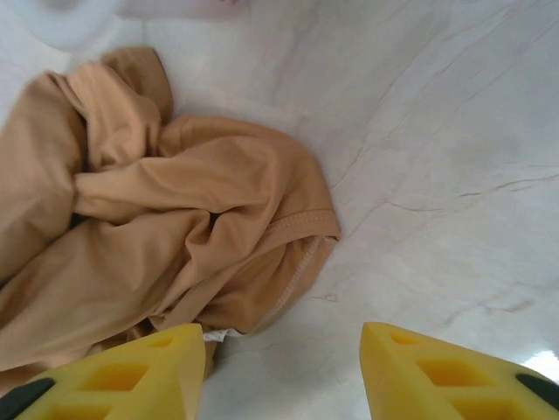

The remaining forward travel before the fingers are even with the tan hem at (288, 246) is 10.2 centimetres.
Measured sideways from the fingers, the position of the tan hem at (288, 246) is 0.6 centimetres to the right.
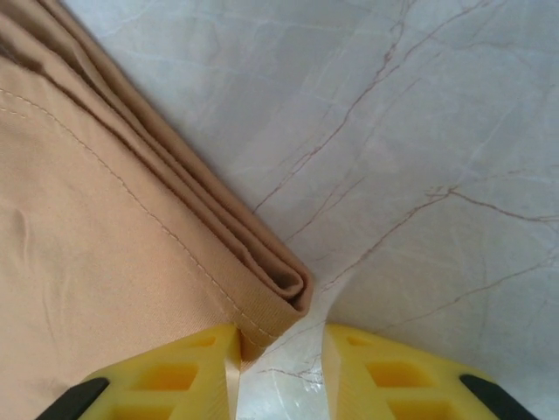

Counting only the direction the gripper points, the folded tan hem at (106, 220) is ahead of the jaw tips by 2.7 centimetres.
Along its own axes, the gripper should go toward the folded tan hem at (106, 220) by 5.5 centimetres to the left and 2.3 centimetres up.
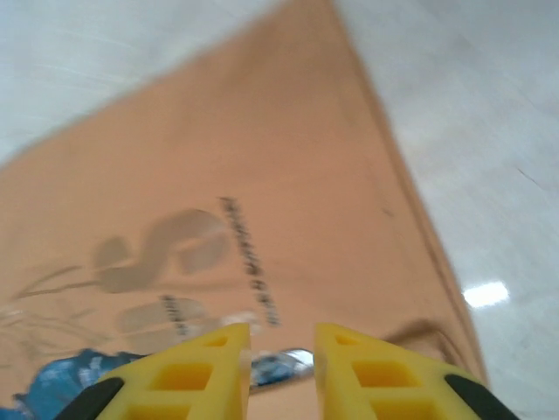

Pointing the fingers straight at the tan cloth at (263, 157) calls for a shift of 0.9 centimetres to the left and 1.4 centimetres up.
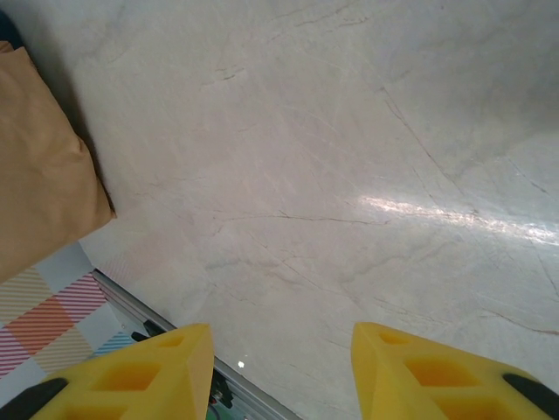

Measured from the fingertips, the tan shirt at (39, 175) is 31.8 centimetres away.
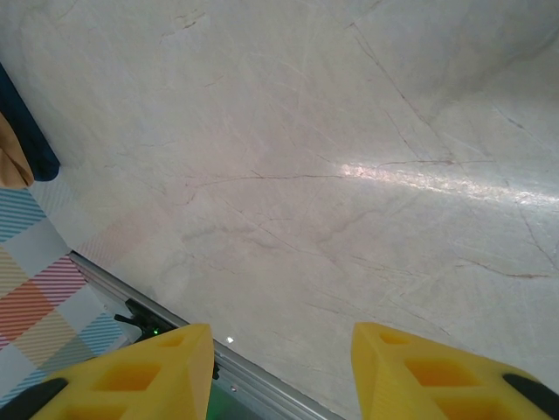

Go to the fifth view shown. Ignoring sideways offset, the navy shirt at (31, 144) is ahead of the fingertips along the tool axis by 27.8 centimetres.
